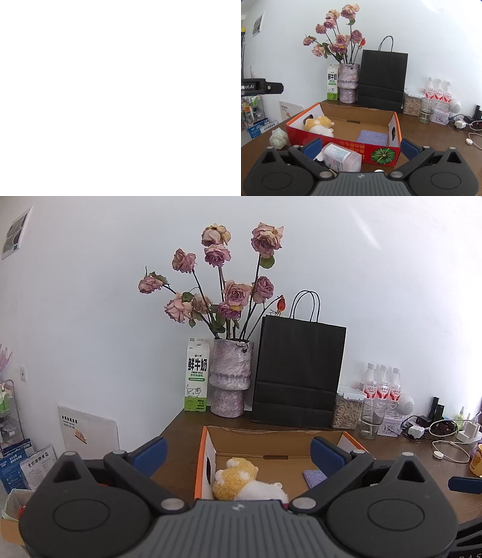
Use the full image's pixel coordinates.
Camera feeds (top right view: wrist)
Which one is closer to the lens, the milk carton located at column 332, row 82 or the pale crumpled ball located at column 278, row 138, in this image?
The pale crumpled ball.
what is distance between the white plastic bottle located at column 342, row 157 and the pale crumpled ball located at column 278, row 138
0.209 meters.
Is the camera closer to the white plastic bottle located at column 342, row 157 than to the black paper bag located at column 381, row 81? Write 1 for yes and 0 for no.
1
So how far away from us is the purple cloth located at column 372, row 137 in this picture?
0.398 meters.
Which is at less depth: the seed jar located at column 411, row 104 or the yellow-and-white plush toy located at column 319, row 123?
The yellow-and-white plush toy.
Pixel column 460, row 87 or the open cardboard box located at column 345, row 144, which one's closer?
The open cardboard box located at column 345, row 144.
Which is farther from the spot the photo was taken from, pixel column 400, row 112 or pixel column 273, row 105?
Pixel column 273, row 105.
